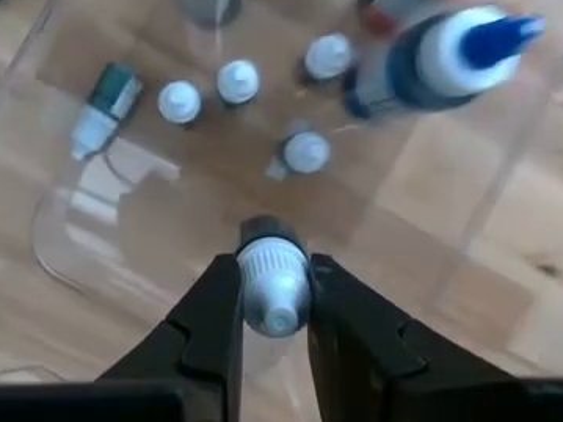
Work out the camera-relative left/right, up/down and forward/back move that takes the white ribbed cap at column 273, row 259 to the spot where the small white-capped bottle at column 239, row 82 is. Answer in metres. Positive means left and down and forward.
(0.004, -0.059, 0.117)
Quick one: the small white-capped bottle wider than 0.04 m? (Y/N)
N
